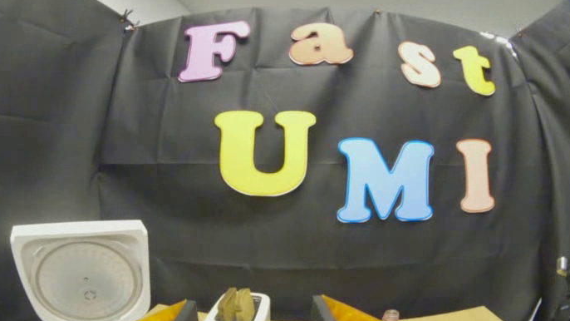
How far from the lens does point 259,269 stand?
844 mm

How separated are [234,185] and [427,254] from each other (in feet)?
2.469

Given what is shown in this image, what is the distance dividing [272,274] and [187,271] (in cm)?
31.9

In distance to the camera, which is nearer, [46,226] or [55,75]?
[46,226]

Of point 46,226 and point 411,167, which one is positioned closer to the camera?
point 46,226

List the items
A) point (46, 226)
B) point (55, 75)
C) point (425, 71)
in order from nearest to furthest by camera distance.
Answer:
point (46, 226) < point (55, 75) < point (425, 71)

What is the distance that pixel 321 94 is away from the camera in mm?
935

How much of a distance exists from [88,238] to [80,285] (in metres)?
0.125

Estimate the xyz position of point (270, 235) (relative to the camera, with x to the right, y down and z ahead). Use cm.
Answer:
(-4.6, 28.8, 86.1)

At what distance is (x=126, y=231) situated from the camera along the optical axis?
37.3 centimetres

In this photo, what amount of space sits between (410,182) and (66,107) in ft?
4.254

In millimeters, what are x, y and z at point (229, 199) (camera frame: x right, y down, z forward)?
(-187, 148, 876)

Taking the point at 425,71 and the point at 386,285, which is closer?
the point at 386,285

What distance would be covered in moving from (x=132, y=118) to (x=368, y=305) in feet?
4.019

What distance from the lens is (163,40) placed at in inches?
39.51

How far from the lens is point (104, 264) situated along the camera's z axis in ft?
1.169

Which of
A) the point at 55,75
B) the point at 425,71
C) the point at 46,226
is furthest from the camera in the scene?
the point at 425,71

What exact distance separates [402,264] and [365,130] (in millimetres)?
550

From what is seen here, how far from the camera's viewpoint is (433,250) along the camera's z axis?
2.642 ft

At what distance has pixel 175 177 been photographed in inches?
34.78

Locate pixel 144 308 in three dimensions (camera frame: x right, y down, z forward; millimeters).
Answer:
(-289, 348, 417)

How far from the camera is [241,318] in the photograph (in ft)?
1.589

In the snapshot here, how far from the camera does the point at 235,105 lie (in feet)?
3.059
